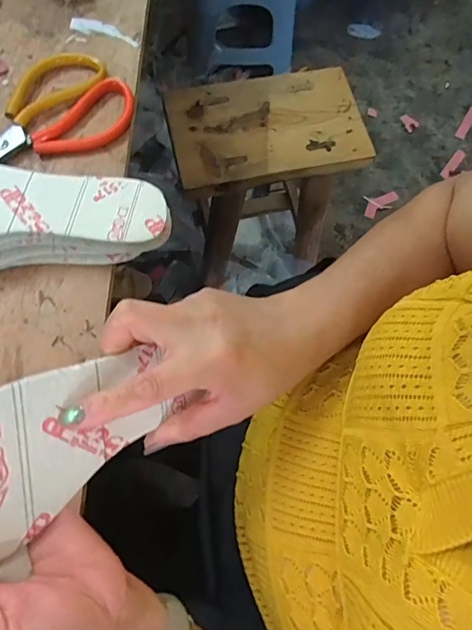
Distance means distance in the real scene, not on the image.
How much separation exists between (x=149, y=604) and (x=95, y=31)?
19.11 inches

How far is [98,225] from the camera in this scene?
13.36 inches

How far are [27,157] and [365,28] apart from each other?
1.356 meters

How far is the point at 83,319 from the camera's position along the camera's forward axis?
13.88 inches

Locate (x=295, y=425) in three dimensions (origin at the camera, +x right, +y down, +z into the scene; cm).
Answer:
(4.2, 7.7, 32.9)

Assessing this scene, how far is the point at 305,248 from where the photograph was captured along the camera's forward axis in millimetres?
999

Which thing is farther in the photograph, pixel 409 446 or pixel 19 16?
pixel 19 16

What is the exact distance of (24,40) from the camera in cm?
42.3

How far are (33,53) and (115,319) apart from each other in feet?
1.101

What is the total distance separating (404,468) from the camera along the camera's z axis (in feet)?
0.776

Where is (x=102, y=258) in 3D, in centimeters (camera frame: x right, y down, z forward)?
(-10.9, -4.7, 36.2)

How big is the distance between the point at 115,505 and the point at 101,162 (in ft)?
0.989

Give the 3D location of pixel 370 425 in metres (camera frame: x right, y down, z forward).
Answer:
(0.074, 0.060, 0.257)

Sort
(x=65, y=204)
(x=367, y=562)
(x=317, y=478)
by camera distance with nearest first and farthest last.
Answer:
1. (x=367, y=562)
2. (x=317, y=478)
3. (x=65, y=204)

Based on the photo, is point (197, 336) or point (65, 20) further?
point (65, 20)

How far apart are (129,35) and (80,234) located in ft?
0.797

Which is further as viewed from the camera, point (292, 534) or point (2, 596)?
point (292, 534)

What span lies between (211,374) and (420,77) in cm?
140.6

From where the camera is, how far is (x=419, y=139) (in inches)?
49.81

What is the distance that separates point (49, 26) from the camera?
0.431 meters

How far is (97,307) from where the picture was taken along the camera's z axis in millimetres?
354

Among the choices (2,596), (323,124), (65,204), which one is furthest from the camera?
(323,124)

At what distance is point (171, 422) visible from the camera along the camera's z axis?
282 mm
